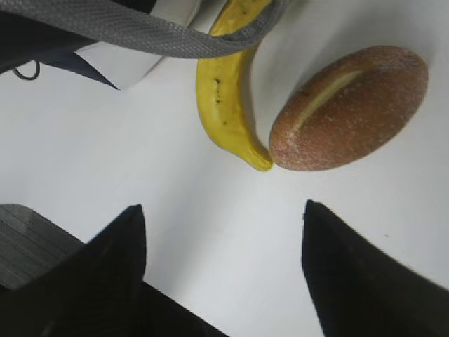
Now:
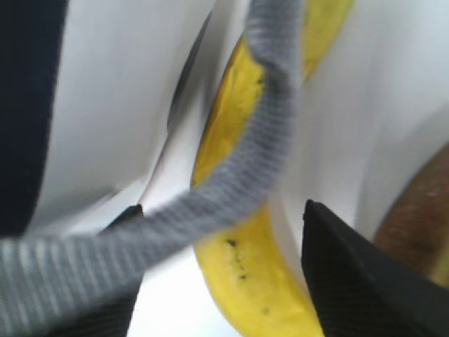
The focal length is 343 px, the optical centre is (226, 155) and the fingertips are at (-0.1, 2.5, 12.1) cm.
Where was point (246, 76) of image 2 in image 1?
out of view
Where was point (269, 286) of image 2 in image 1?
[230, 111]
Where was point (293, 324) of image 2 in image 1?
[237, 135]
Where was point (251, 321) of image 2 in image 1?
[216, 125]
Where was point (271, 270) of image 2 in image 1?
[233, 103]
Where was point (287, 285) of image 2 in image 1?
[240, 115]
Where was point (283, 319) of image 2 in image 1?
[232, 131]
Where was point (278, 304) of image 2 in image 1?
[232, 122]
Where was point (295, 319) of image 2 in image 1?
[238, 133]
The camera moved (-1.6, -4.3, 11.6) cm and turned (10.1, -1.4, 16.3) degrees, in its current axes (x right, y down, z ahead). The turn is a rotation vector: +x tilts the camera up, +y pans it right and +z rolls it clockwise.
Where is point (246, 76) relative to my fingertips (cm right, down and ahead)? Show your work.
Match in image 1: out of view, so can't triangulate
Estimated depth: about 14.6 cm
Right of the camera = (x - centre x) * depth / focal length = (246 - 226) * 14.6 / 343 = 0.9 cm
Down from the camera = (y - centre y) * depth / focal length = (76 - 155) * 14.6 / 343 = -3.4 cm
Offset = (right, down, depth) - fingertips = (0.9, -3.4, 14.6) - (-0.1, 2.5, 12.1) = (1.0, -5.9, 2.5) cm
Between the fingers? no
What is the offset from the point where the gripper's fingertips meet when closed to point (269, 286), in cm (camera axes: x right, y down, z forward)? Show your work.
Match in image 1: (230, 111)
Lens distortion: small
Without the rotation = (230, 111) rotated by (-10.1, 1.4, -16.3) degrees = (234, 170)
Shift in y = 170 - 286 = -116 px
Pixels from centre = 170 - 155 = 15 px
Depth = (focal length * move down - pixels from centre * move ahead) / shift = (343 * (-4.3) - 15 * 11.6) / (-116) = (-1474.9 - 174) / (-116) = -1648.9 / (-116) = 14.2 cm
Right of the camera = (x - centre x) * depth / focal length = (269 - 226) * 14.2 / 343 = 1.8 cm
Down from the camera = (y - centre y) * depth / focal length = (286 - 155) * 14.2 / 343 = 5.4 cm
Offset = (right, down, depth) - fingertips = (1.8, 5.4, 14.2) - (-0.1, 2.5, 12.1) = (1.9, 2.9, 2.1) cm
Between the fingers? no
